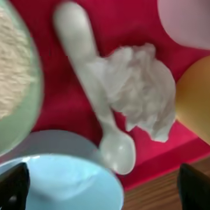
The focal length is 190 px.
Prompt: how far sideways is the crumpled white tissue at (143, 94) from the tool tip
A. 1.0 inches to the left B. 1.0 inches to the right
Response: B

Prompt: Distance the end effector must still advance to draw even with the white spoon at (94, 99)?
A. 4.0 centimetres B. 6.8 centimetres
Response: B

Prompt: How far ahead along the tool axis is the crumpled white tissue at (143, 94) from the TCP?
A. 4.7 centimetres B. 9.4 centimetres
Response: A

